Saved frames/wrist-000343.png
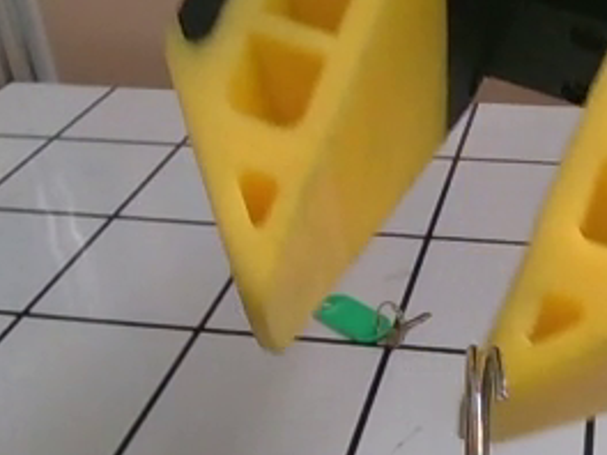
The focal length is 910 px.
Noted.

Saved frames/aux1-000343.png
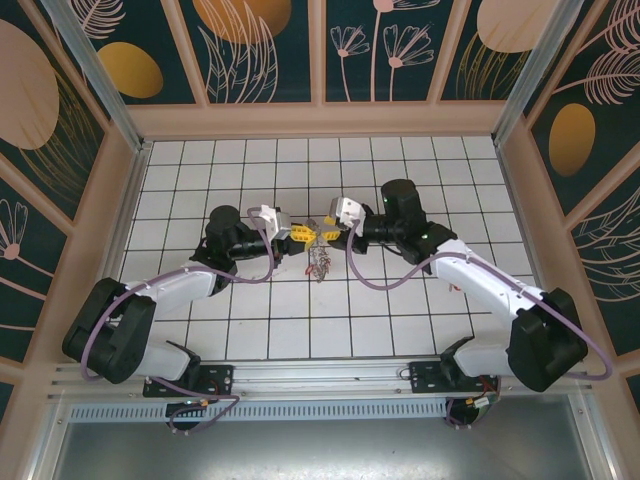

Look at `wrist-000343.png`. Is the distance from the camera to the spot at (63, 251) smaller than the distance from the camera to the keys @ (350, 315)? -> No
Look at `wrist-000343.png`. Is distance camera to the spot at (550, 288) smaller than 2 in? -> No
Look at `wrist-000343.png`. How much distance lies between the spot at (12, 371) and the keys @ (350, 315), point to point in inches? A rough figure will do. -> About 7 in
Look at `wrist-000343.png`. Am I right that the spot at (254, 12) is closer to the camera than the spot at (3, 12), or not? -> Yes
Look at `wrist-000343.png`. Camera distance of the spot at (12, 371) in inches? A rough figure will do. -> About 19 in
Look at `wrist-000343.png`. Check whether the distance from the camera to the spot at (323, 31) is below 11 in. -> Yes
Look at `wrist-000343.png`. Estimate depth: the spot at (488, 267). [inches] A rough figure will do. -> About 19 in
